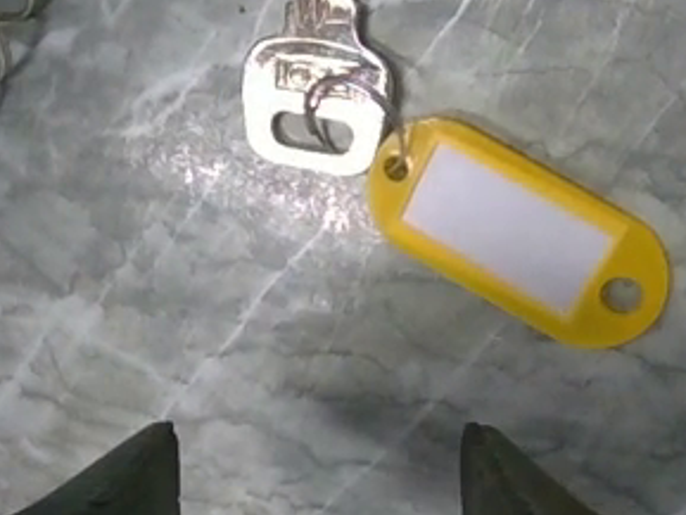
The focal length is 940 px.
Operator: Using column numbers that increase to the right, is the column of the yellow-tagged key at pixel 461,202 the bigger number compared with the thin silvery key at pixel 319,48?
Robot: Yes.
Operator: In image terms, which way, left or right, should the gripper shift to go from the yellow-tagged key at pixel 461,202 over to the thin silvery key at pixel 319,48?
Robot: Left.
